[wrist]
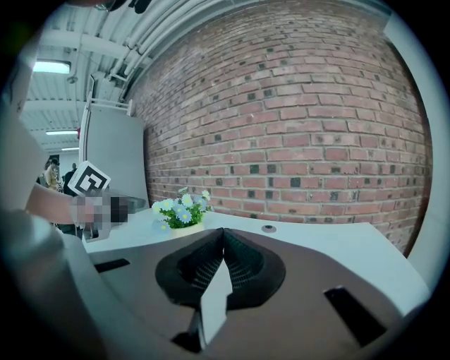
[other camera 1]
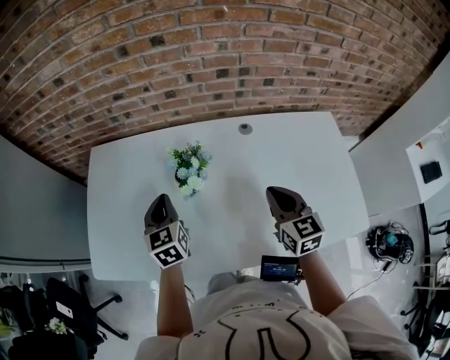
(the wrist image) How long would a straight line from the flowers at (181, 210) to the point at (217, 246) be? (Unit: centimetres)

That's roughly 22 cm.

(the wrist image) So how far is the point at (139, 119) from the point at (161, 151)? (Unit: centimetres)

Around 41 cm.

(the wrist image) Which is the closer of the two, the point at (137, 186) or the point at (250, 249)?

The point at (250, 249).

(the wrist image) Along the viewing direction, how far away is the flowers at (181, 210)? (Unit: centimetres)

I'd say 28 cm.

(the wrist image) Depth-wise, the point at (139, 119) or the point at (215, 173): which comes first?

The closer one is the point at (215, 173).

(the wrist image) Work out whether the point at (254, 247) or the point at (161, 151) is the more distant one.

The point at (161, 151) is the farther one.

